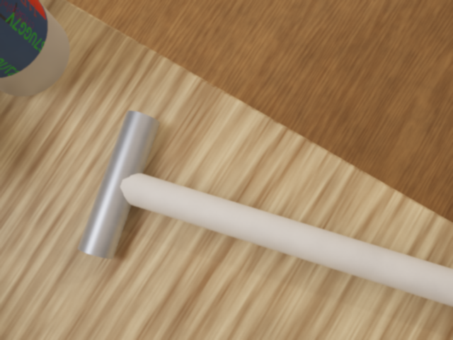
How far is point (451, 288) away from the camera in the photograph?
0.298 meters

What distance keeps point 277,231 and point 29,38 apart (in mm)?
224

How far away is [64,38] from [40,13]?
4.2 cm

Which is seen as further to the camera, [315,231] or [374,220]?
[374,220]

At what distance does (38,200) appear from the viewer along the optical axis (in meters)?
0.356

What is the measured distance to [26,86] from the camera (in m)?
0.356

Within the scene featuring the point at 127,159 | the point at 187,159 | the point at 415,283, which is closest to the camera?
the point at 415,283

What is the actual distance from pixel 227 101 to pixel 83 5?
1045mm

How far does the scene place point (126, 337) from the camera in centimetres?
33.2

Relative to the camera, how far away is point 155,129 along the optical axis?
1.126 ft

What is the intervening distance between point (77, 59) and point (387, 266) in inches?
11.55

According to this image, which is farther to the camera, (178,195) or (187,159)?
(187,159)

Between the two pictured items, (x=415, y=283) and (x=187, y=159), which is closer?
(x=415, y=283)

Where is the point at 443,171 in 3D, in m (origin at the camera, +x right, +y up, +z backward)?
(0.530, -0.004, -1.086)

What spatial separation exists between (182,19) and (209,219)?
0.998 meters

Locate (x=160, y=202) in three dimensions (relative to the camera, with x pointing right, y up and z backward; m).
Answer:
(-0.048, -0.023, -0.324)

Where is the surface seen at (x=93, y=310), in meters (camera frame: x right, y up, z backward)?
(-0.101, -0.107, -0.338)

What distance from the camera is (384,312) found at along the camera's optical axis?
1.058ft

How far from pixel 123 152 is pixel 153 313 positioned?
12.3 cm

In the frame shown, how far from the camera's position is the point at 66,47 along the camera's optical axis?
0.370 meters

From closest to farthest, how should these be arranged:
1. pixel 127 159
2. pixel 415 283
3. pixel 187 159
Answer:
pixel 415 283, pixel 127 159, pixel 187 159

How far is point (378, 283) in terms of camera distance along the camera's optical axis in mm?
326

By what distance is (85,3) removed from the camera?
1.236 metres
